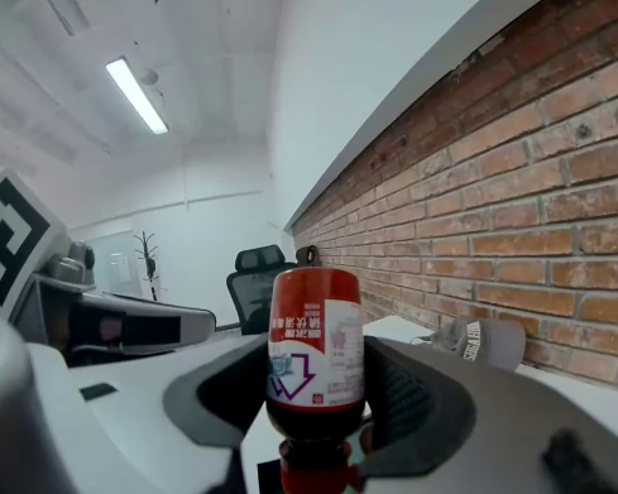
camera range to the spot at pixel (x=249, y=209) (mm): 3050
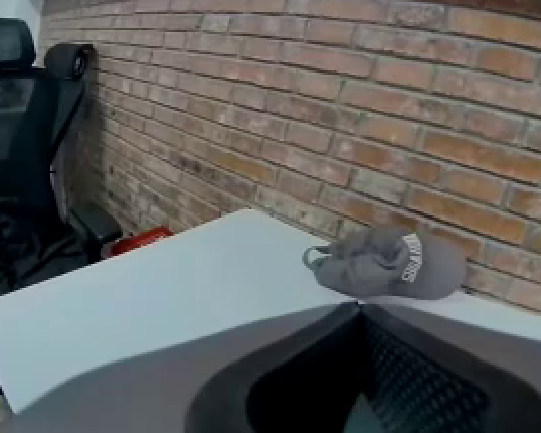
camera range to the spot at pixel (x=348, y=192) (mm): 632
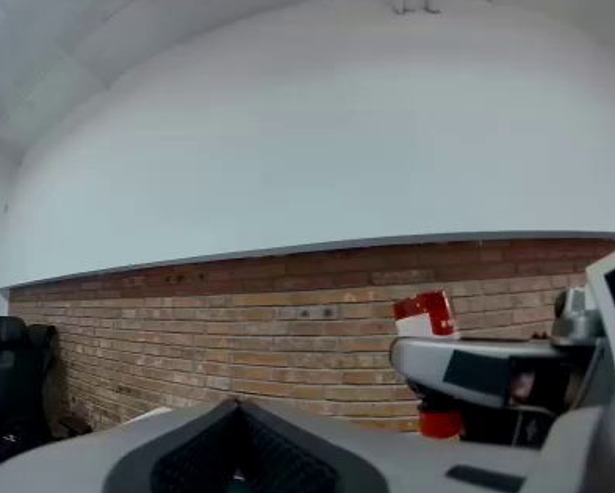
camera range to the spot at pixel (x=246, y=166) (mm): 921
